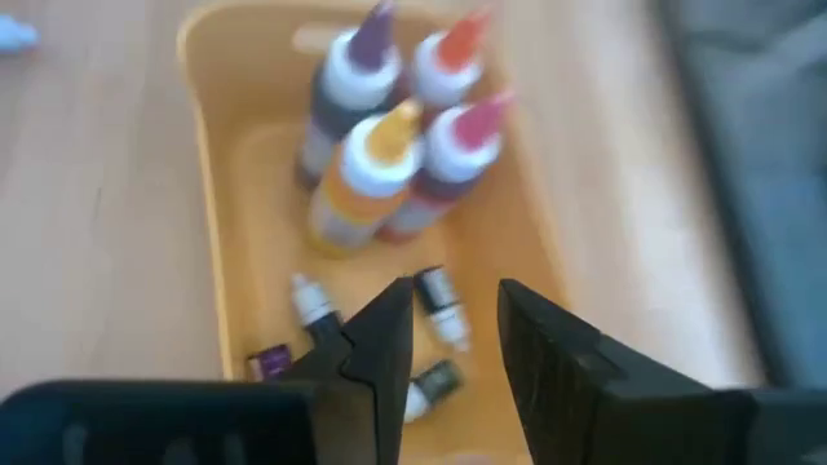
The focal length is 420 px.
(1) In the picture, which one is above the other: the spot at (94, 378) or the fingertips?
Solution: The fingertips
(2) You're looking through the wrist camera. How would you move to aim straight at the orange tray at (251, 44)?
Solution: Left by 82mm, up by 70mm
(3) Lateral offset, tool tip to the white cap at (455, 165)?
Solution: Right by 7mm
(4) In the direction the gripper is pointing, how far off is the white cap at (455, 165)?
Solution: 72mm
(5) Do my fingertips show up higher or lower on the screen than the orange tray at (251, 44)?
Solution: Lower
